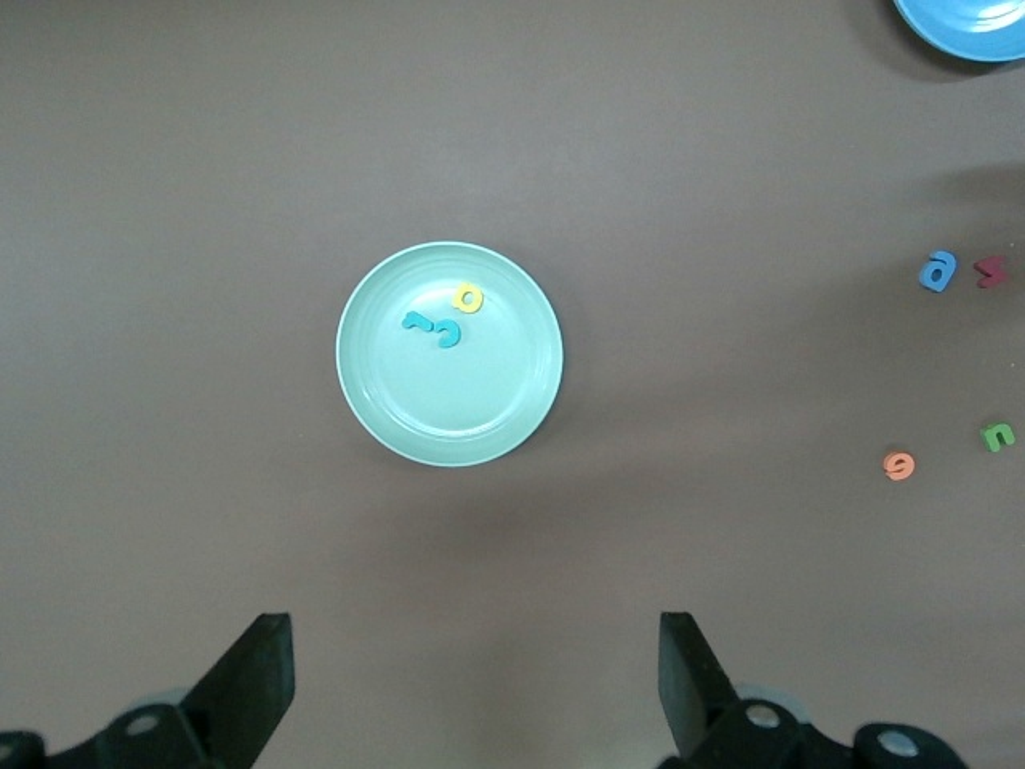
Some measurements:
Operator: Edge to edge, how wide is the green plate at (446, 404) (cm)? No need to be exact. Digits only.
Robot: 20
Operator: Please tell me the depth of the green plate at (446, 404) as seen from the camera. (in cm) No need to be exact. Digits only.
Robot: 57
